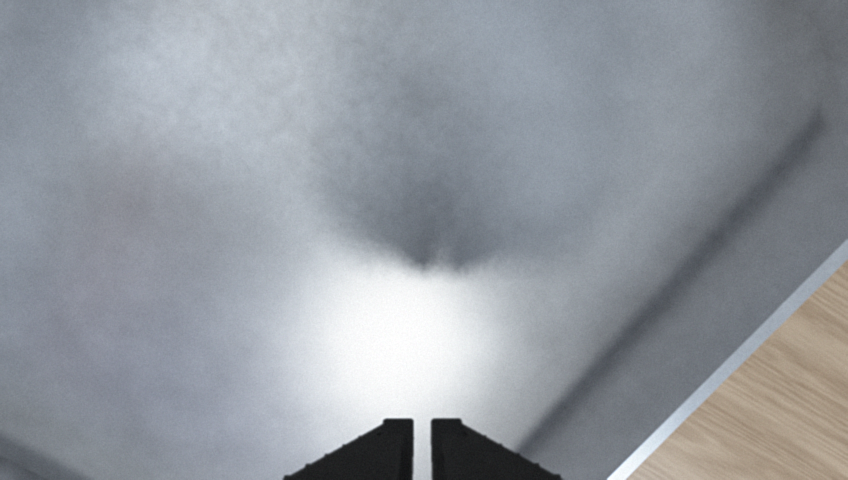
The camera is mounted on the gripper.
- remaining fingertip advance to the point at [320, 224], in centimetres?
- Still 5.0 centimetres.
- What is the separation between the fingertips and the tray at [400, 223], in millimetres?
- Close to 66 millimetres.
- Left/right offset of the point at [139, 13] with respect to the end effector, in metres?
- 0.090 metres to the left.
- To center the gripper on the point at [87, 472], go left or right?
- Left, judging by the image.
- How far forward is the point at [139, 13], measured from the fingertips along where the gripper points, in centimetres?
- 5.0 centimetres.
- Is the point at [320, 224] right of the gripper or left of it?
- From what I can see, left.
